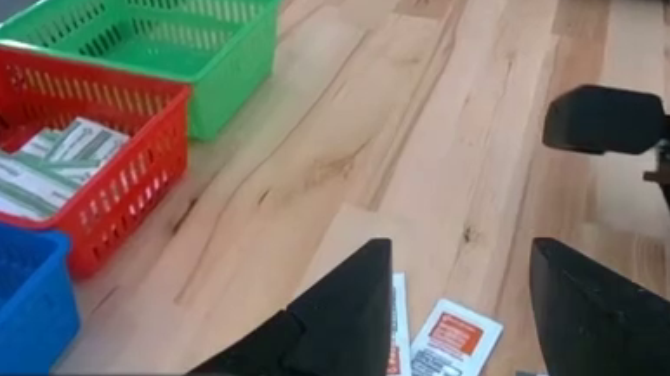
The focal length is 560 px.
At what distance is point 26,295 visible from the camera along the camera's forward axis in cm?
23.0

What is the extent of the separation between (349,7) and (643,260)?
31.7 cm

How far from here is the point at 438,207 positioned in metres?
0.312

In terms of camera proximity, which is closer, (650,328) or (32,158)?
(650,328)

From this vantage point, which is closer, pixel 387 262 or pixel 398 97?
pixel 387 262

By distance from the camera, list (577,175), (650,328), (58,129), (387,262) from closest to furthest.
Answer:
1. (650,328)
2. (387,262)
3. (577,175)
4. (58,129)

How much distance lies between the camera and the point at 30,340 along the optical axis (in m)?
0.245

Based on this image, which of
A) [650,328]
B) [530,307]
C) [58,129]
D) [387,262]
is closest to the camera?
[650,328]

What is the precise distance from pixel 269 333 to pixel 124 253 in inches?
10.40

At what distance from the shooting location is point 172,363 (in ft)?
0.871

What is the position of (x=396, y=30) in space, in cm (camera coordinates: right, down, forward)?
(5.0, -12.7, 44.8)

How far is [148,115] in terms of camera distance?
342mm

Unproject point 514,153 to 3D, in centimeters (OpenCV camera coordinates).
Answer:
(11.1, -2.1, 33.7)

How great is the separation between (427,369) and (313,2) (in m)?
0.347

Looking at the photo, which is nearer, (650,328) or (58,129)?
(650,328)

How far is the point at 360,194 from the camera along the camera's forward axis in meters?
0.325

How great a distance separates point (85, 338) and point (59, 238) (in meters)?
0.060

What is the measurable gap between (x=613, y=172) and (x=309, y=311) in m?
0.295

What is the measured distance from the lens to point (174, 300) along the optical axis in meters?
0.289

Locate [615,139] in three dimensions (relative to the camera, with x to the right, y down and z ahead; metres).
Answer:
(0.127, -0.022, 0.240)

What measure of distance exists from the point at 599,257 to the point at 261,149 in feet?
0.686

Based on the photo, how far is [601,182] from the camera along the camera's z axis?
312 mm

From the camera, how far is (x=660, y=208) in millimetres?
293
